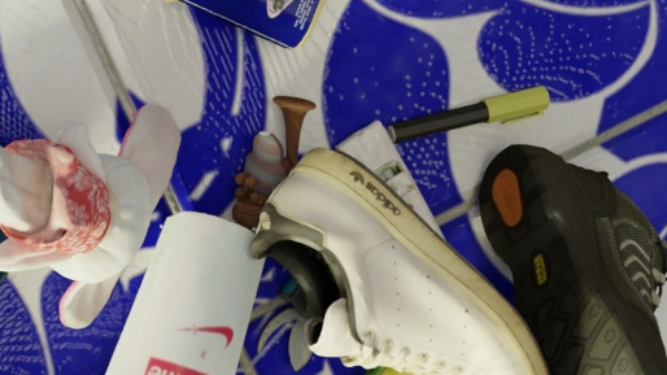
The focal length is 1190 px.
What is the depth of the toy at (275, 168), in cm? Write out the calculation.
Opposite edges: (300, 98), (240, 225)
Actual size across the view: about 9.7 cm
Apparent size = sqrt((300 - 240)^2 + (225 - 98)^2) = 140 px
Depth = focal length * actual size / apparent size = 1190 * 9.7 / 140 = 82.5 cm
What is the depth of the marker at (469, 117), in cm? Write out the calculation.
Opposite edges: (390, 136), (549, 96)
Actual size across the view: about 12.0 cm
Apparent size = sqrt((549 - 390)^2 + (136 - 96)^2) = 164 px
Depth = focal length * actual size / apparent size = 1190 * 12.0 / 164 = 87.1 cm
